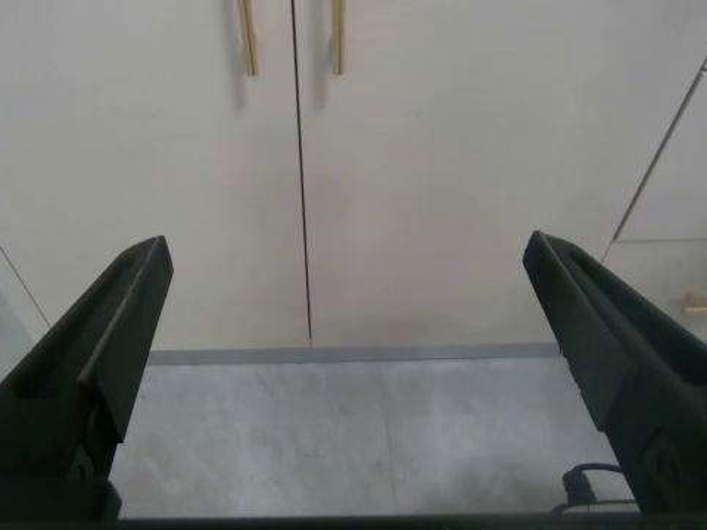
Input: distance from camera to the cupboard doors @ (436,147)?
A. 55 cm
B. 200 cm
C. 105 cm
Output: A
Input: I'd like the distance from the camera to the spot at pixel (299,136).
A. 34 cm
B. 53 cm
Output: B
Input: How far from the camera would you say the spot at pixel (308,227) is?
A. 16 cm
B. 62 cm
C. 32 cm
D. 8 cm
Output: B
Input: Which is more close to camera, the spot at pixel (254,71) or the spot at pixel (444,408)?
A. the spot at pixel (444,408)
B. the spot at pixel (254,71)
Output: B
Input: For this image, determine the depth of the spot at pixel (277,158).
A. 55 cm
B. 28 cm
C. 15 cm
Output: A
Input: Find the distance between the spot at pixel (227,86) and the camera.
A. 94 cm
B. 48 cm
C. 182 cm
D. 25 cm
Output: B
